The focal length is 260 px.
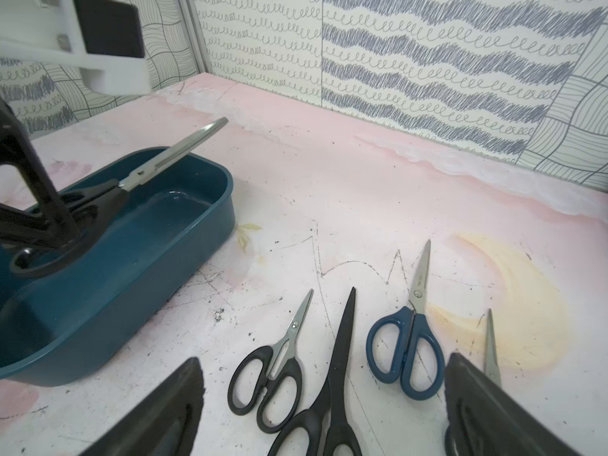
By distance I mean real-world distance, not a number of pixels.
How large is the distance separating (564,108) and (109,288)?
2.118 feet

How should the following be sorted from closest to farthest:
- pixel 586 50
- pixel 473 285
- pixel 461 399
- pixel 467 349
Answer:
pixel 461 399 → pixel 467 349 → pixel 473 285 → pixel 586 50

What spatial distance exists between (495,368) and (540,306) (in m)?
0.095

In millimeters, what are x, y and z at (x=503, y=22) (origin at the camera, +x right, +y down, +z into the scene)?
(290, -276, 344)

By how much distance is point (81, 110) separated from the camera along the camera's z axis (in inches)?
23.03

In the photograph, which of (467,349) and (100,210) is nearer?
(100,210)

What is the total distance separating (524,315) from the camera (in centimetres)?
24.4

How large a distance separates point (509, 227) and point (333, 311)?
0.859 feet

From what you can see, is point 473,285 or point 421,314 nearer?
point 421,314

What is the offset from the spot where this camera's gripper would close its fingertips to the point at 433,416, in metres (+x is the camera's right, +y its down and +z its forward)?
(0.096, 0.091, 0.103)

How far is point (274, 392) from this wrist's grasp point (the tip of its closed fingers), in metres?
0.147

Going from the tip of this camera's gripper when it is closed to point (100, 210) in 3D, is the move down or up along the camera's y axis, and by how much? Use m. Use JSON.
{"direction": "up", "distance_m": 0.060}

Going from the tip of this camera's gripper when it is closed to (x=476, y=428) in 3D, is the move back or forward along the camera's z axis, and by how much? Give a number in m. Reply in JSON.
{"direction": "back", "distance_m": 0.025}

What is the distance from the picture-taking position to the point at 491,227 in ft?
1.053

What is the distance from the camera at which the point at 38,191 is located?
146 mm

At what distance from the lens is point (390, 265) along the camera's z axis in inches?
11.52

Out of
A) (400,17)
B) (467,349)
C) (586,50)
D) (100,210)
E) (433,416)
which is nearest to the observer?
(100,210)

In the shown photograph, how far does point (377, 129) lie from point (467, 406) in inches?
19.33

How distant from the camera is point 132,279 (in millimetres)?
221

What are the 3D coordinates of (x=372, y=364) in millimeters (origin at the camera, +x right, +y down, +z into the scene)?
(59, 109, 217)

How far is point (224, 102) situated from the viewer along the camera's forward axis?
0.602 metres

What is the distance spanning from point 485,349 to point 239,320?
0.234 meters

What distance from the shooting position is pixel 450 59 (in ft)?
1.322

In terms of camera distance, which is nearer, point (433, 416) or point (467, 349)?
point (433, 416)

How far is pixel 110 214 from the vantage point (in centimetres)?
18.5

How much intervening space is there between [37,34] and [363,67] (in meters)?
0.488

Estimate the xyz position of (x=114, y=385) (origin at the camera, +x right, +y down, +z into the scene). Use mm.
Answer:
(-159, 124, 230)
